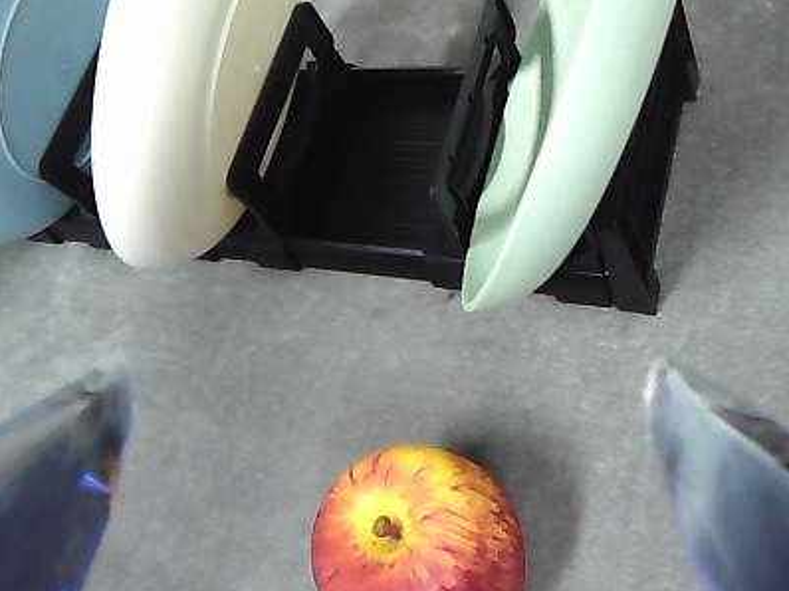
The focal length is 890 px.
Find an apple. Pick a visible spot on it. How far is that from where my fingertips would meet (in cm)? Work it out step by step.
Where the fingertips would meet: pixel (393, 385), depth ≈ 13.4 cm
Apple: pixel (415, 538), depth ≈ 29.7 cm
Forward = object depth − fingertip depth = 29.7 − 13.4 = 16.3 cm
Right of the fingertips ≈ 0.7 cm
Down from the fingertips ≈ 8.2 cm
Straight-line distance = √(forward² + right² + down²) = √(16.3² + 0.7² + 8.2²) = 18.3 cm
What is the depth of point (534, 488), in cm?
35.3
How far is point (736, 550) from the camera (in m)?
0.108
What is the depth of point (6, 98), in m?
0.420
